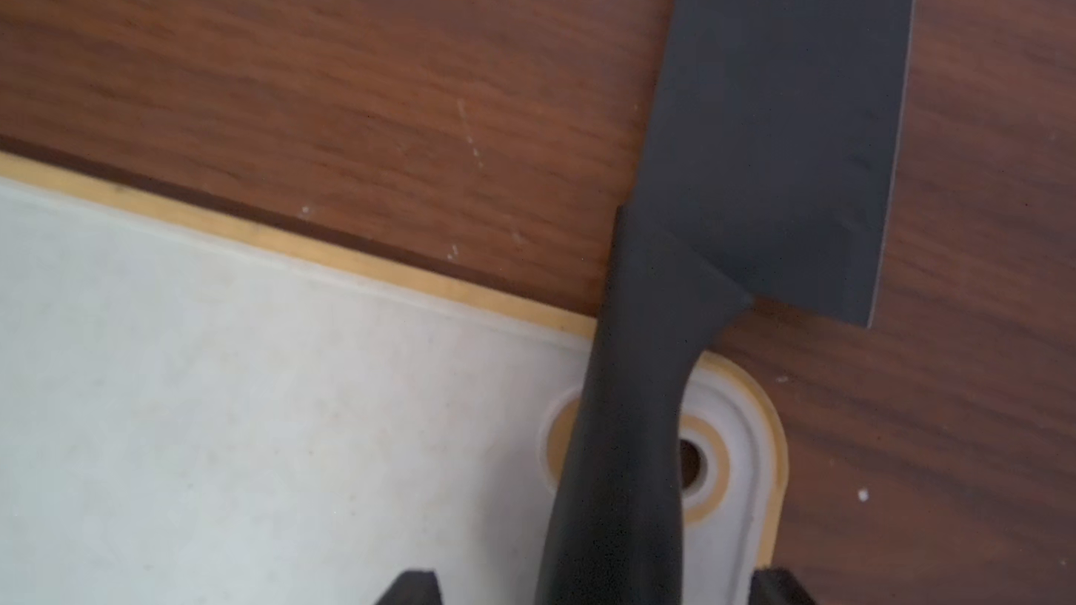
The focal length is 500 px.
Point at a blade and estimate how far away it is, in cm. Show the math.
Position in the image: (777, 109)
Opposite edges: (665, 54), (903, 90)
Span in the image = sqrt((903 - 665)^2 + (90 - 54)^2) = 241 px
Actual span ≈ 6.9 cm
Depth = focal length * actual span / span in the image = 500 * 6.9 / 241 = 14.3 cm
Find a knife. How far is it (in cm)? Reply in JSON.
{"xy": [752, 212], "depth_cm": 13.2}
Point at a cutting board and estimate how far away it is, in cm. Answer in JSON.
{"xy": [184, 418], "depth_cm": 11.1}
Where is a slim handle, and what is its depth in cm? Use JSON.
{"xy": [609, 576], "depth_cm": 10.6}
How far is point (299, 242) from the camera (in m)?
0.117
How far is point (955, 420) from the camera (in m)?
0.138
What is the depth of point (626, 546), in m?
0.108
